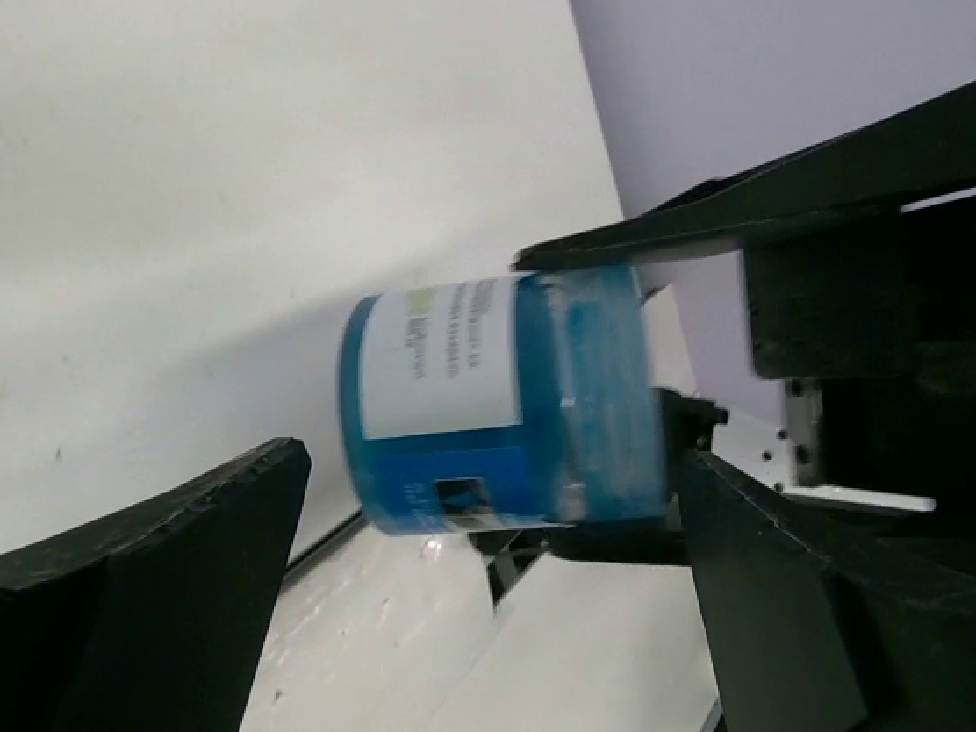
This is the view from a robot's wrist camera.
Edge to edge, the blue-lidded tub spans 69 millimeters.
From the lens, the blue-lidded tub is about 146 millimeters away.
